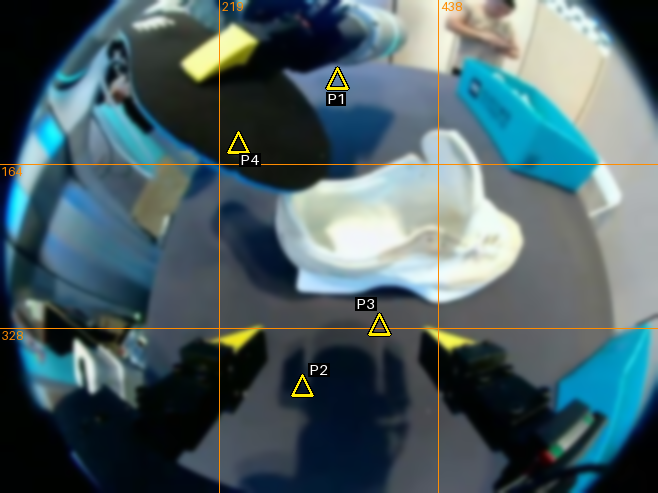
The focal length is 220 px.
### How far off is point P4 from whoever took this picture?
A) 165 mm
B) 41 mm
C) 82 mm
C)

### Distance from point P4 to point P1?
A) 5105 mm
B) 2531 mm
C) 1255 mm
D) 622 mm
D)

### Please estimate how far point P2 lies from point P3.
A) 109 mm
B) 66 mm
A)

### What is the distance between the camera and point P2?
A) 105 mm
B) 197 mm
B)

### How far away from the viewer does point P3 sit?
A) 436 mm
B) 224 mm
B)

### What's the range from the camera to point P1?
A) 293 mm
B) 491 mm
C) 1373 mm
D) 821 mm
B)

